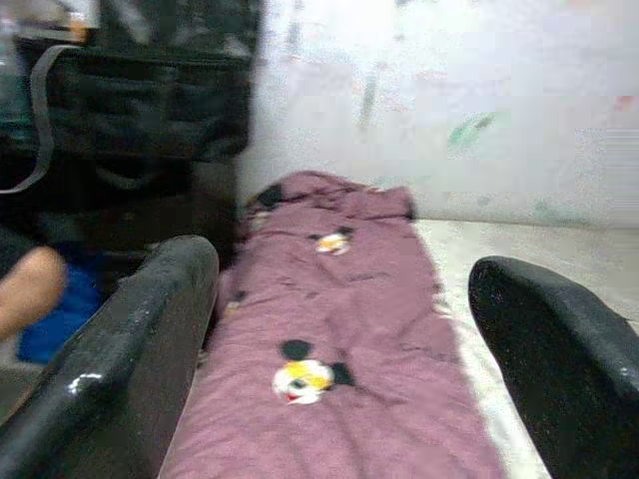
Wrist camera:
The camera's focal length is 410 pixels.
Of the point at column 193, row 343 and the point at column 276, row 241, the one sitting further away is the point at column 276, row 241.
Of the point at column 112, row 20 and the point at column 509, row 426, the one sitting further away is the point at column 112, row 20.
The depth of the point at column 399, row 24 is 1122 mm.
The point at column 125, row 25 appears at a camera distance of 1104 mm.
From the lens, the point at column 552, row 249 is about 1145 mm away.
